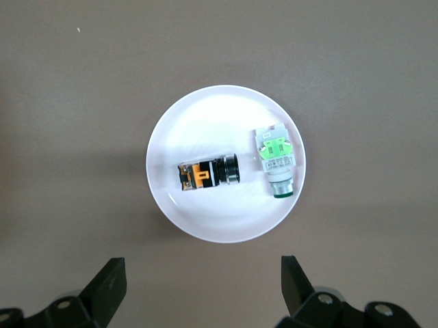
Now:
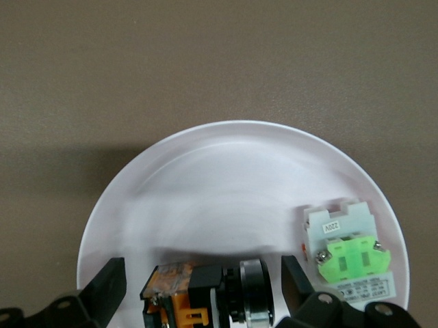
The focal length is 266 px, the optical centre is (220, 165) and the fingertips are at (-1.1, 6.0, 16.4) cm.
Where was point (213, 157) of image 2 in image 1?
[209, 105]
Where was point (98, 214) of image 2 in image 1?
[155, 133]
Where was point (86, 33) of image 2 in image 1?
[143, 44]
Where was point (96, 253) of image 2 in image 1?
[154, 153]
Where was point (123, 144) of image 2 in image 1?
[164, 100]
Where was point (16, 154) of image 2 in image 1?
[110, 108]
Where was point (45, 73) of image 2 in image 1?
[123, 66]
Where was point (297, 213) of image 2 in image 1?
[253, 132]
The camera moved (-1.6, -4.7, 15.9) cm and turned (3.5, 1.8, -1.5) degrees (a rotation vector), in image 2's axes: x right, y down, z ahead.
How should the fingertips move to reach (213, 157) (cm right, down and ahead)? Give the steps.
Same point in image 1: (209, 105)
Lens distortion: small
With the camera's turn undone = (209, 105) rotated by (-3.5, -1.8, 1.5) degrees = (202, 121)
Shift in y = 121 - 157 = -36 px
Pixels from centre = 121 - 165 = -44 px
Depth = (focal length · move down - pixels from centre · move ahead) / shift = (266 · (-4.7) - (-44) · 15.9) / (-36) = (-1250.2 - (-699.6)) / (-36) = -550.6 / (-36) = 15.3 cm
Right of the camera = (x - centre x) · depth / focal length = (213 - 220) · 15.3 / 266 = -0.4 cm
Down from the camera = (y - centre y) · depth / focal length = (157 - 165) · 15.3 / 266 = -0.5 cm
From the fingertips = (right, down, depth) - fingertips = (-0.4, -0.5, 15.3) - (-1.1, 6.0, 16.4) = (0.7, -6.5, -1.1) cm
If I closed now, would that point be between the fingertips? no
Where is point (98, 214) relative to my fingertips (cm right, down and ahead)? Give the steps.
Same point in image 1: (155, 133)
Lens distortion: small
With the camera's turn undone = (155, 133) rotated by (-3.5, -1.8, 1.5) degrees = (147, 147)
Shift in y = 147 - 214 = -67 px
Pixels from centre = 147 - 165 = -18 px
Depth = (focal length · move down - pixels from centre · move ahead) / shift = (266 · (-4.7) - (-18) · 15.9) / (-67) = (-1250.2 - (-286.2)) / (-67) = -964 / (-67) = 14.4 cm
Right of the camera = (x - centre x) · depth / focal length = (98 - 220) · 14.4 / 266 = -6.6 cm
Down from the camera = (y - centre y) · depth / focal length = (214 - 165) · 14.4 / 266 = 2.7 cm
From the fingertips = (right, down, depth) - fingertips = (-6.6, 2.7, 14.4) - (-1.1, 6.0, 16.4) = (-5.5, -3.3, -2.0) cm
If I closed now, would that point be between the fingertips? no
